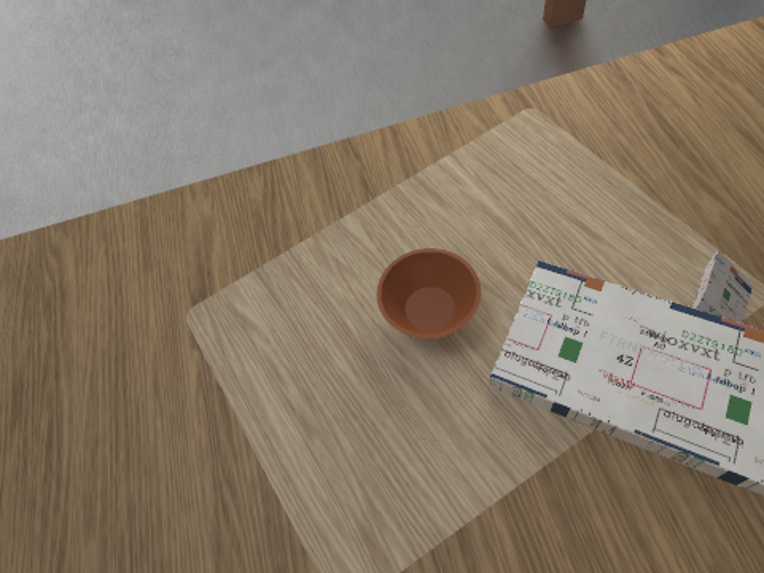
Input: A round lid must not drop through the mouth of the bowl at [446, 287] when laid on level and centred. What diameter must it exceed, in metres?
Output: 0.08 m
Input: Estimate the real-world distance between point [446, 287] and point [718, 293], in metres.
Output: 0.23 m
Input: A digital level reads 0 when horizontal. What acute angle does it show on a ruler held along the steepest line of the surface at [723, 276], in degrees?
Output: 40°
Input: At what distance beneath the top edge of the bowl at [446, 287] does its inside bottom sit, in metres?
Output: 0.03 m
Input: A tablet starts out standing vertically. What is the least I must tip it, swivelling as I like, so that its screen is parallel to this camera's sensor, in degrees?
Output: 59°
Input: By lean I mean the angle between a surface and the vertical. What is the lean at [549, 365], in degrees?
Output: 90°
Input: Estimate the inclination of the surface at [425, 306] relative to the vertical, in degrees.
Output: 90°
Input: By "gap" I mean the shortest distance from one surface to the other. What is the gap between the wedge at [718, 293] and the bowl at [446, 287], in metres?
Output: 0.18 m
